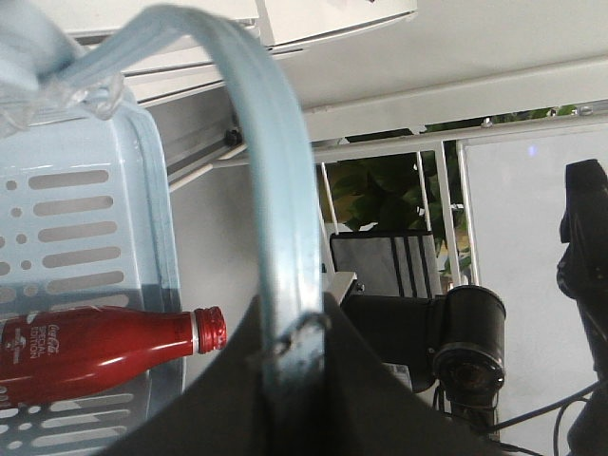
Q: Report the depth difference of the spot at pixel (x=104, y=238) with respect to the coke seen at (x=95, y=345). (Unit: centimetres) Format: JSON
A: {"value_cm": 4.1}
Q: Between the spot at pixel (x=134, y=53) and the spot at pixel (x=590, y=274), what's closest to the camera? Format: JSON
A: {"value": "spot at pixel (x=134, y=53)"}
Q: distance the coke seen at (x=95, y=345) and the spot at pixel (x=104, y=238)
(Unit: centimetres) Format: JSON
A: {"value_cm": 7.1}
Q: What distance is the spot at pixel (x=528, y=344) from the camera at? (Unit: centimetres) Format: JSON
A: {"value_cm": 116.6}
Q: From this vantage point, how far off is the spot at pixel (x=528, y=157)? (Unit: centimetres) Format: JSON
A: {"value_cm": 100.9}
